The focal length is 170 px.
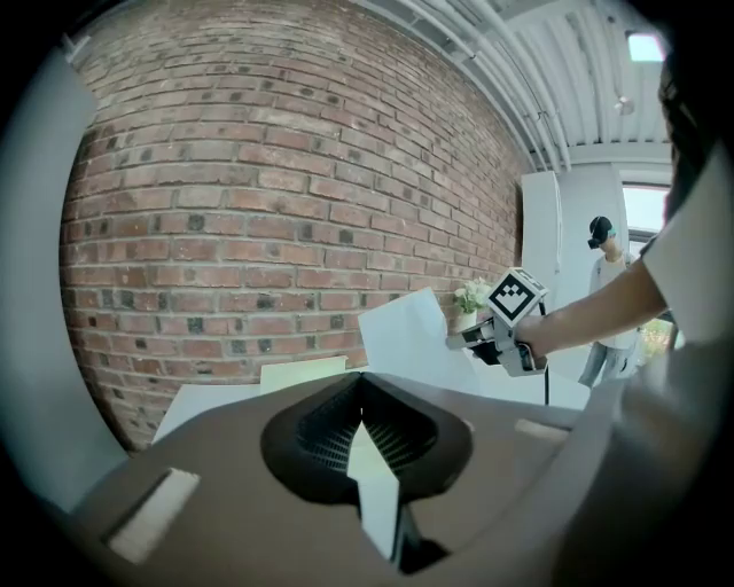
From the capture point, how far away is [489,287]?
639 millimetres

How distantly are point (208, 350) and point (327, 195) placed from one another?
1.617 ft

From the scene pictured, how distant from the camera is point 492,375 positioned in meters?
0.517

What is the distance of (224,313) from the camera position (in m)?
0.339

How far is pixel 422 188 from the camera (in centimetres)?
54.1

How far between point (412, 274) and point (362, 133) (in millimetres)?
477

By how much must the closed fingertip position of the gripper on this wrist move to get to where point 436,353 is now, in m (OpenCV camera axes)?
(0.133, 0.068, 0.203)

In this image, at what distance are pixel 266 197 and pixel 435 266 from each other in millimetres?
589

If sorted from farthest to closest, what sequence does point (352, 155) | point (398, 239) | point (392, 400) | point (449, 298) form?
point (449, 298)
point (398, 239)
point (352, 155)
point (392, 400)

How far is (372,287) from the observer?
20.22 inches

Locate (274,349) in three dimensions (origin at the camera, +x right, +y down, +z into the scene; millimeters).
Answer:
(-234, 150, 409)

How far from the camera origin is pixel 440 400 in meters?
0.070

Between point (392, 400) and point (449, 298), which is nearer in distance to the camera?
point (392, 400)

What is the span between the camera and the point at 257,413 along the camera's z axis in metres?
0.057

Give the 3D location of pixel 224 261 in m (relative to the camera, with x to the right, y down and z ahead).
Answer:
(-0.314, -0.067, 0.323)

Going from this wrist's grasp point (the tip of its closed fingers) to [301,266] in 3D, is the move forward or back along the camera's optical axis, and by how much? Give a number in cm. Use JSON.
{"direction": "forward", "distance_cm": 29.9}

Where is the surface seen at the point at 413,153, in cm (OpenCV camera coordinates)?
(17.2, -48.6, 49.8)

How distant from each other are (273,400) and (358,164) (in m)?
0.543

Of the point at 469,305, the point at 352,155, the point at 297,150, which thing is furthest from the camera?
the point at 469,305

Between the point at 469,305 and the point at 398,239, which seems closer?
the point at 398,239

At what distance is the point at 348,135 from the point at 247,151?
0.274m

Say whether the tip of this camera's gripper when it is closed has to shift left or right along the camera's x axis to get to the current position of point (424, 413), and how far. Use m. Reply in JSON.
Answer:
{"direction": "right", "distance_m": 0.017}

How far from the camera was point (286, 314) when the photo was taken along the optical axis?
16.18 inches

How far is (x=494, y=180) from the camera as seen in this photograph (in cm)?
79.5

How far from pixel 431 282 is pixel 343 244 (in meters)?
0.376

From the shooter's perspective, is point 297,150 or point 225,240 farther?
point 297,150

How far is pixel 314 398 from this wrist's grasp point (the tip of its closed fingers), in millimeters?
48
